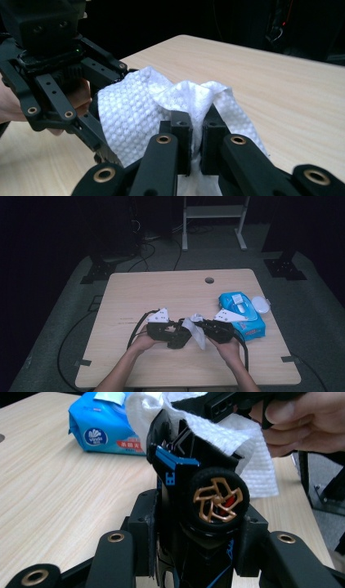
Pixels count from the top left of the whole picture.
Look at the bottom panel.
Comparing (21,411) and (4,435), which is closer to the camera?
(4,435)

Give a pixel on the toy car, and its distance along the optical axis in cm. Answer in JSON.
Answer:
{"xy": [197, 496], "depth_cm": 7.1}

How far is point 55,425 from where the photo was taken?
1.241 ft

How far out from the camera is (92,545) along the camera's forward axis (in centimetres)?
20.1

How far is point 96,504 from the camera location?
24.1 cm

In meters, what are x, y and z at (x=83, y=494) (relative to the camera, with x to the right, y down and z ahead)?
(-0.115, 0.005, 0.253)

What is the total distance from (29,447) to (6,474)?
7.0 centimetres

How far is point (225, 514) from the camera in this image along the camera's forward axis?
7.4cm

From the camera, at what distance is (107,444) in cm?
29.8

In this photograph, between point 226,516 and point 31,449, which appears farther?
point 31,449

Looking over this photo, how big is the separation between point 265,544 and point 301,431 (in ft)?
0.46

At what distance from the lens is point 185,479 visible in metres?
0.07

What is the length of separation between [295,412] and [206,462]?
9.4 cm

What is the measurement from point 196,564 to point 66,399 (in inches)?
21.21

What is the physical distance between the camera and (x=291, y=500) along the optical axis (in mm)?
276

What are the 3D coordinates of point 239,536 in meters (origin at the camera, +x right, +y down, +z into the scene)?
(0.027, 0.018, 0.078)

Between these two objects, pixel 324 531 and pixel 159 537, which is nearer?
pixel 159 537

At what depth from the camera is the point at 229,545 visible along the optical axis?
3.12 inches
